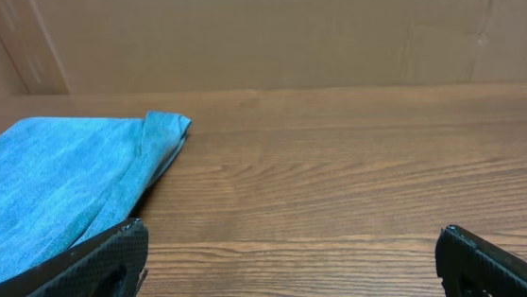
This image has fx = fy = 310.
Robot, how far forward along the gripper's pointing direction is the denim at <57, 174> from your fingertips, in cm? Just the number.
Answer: 21.8
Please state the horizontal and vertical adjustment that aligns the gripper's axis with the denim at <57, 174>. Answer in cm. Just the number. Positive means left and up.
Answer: (+27.4, -12.9)
